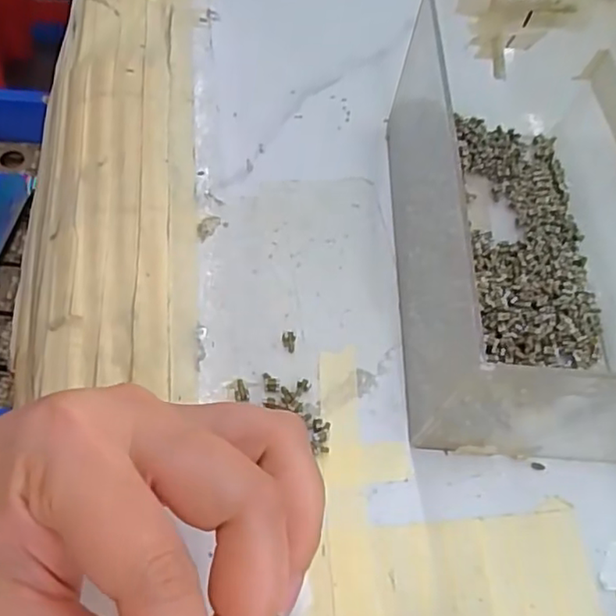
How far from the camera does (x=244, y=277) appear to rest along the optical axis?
0.866 ft

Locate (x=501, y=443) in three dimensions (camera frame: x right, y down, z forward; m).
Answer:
(0.071, 0.052, 0.236)

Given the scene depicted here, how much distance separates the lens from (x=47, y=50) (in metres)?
1.37

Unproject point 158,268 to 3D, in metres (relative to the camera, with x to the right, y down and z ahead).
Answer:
(-0.064, -0.016, 0.254)

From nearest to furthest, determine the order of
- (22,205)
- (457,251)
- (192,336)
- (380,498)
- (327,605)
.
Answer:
(327,605) → (380,498) → (192,336) → (457,251) → (22,205)

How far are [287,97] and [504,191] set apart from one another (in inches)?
4.64

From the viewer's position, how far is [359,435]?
23.3 cm

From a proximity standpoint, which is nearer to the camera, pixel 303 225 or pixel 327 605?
pixel 327 605

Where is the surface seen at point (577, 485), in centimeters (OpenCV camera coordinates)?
(9.8, 6.7, 23.5)

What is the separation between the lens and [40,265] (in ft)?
0.82

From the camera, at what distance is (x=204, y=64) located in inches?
13.18

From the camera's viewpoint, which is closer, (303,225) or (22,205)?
(303,225)

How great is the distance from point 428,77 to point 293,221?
0.304 feet

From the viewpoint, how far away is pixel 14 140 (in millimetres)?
642

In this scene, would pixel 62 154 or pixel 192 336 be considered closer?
pixel 192 336

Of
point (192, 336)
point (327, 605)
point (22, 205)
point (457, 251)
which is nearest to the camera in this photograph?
point (327, 605)

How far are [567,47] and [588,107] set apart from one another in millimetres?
36

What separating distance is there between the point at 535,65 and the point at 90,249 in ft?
0.70

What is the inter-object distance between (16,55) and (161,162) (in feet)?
4.45

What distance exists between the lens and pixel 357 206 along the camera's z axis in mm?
296

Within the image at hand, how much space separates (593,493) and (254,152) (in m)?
0.21

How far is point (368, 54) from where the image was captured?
35.6cm

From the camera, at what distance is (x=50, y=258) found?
25.1 cm
